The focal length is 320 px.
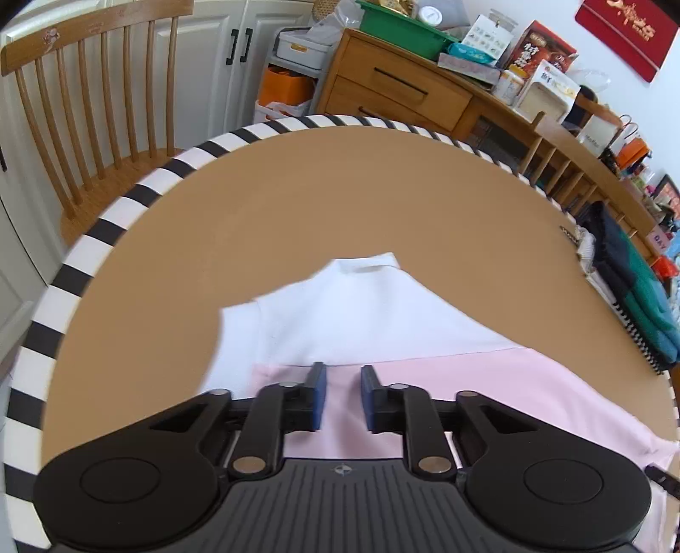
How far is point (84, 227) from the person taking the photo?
0.482m

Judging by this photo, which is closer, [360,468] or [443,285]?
[360,468]

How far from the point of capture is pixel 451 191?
33.6 cm

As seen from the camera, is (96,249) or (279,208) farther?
(279,208)

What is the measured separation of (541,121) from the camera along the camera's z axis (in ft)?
1.901

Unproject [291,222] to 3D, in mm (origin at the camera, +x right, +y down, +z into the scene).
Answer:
(-38, -54, 226)

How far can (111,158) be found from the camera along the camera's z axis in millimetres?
572

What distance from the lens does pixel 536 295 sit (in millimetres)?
280

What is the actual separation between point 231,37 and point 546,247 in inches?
40.19

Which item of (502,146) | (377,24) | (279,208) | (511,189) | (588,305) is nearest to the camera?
(279,208)

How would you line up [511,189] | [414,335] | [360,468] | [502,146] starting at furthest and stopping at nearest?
[502,146]
[511,189]
[414,335]
[360,468]

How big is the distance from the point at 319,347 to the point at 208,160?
0.196 m

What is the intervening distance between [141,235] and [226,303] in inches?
3.18

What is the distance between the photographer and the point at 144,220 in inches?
7.30

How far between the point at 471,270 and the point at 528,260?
10.9 centimetres

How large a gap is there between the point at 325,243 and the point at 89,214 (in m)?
0.612

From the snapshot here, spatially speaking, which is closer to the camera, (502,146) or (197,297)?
(197,297)

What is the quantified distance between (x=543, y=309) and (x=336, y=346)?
8.81 inches

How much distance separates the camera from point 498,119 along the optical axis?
27.51 inches

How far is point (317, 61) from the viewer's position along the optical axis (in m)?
0.792

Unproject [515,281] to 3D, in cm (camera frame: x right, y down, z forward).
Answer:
(16.7, -1.4, 27.9)

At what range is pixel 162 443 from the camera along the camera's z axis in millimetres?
61

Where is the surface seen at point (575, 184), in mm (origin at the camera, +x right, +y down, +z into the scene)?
(625, -300, 655)
